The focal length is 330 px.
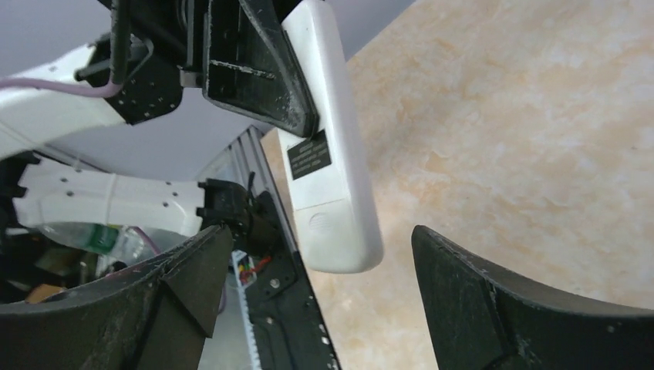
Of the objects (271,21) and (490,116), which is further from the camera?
(490,116)

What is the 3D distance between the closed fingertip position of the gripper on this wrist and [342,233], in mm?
12

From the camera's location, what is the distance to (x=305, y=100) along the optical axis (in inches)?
6.00

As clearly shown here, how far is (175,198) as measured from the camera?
1.423 ft

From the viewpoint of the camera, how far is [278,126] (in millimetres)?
166

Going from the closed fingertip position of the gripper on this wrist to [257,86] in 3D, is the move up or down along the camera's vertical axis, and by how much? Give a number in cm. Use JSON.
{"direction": "up", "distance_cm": 7.4}

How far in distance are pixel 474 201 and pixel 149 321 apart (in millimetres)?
389

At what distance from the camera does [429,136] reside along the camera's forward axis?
0.476 meters

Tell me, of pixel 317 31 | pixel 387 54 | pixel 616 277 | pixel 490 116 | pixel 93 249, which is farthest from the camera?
pixel 93 249

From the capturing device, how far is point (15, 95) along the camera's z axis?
27.6cm

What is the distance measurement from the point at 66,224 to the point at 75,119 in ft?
1.731

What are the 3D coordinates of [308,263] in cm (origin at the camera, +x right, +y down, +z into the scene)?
(-1.0, 4.0, 17.7)

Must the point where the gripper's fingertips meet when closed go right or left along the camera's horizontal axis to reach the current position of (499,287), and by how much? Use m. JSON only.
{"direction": "right", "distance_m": 0.046}

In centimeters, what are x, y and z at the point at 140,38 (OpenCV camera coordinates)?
(-14.8, -11.8, 26.1)

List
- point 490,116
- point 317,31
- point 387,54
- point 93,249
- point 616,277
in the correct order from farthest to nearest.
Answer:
point 93,249 > point 387,54 > point 490,116 > point 616,277 > point 317,31

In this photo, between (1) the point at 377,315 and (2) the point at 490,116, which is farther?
(2) the point at 490,116

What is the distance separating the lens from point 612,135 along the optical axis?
0.347m

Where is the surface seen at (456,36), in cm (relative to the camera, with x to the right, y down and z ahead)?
(20.7, -24.1, 53.0)

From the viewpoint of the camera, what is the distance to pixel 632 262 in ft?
0.970

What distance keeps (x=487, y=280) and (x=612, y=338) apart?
40 mm

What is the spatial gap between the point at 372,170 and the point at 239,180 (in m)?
0.313

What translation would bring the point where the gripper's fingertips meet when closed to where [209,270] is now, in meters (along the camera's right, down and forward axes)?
(-0.038, 0.009, -0.030)

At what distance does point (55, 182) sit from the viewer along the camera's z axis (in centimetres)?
37.3

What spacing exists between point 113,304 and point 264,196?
55.6 cm

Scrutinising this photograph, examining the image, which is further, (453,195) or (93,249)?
(93,249)

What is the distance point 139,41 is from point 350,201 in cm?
23.6

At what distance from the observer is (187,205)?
0.436 meters
